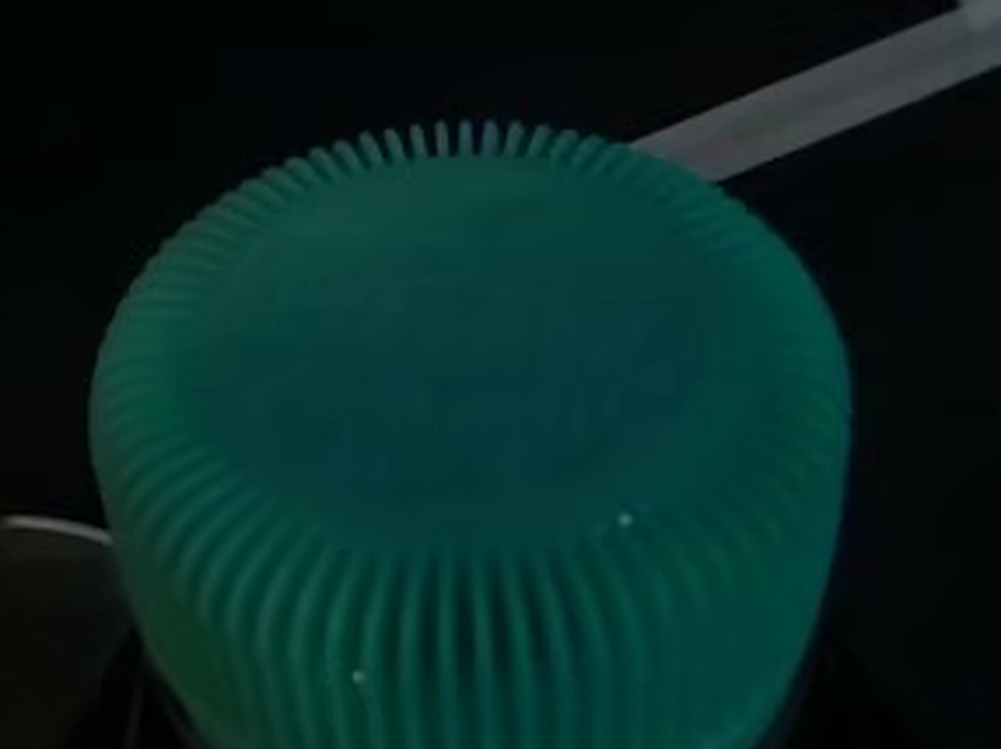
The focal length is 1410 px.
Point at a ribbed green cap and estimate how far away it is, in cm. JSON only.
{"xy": [467, 484], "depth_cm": 6.3}
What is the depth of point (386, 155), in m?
0.08
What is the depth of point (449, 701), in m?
0.06
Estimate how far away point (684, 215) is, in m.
0.08
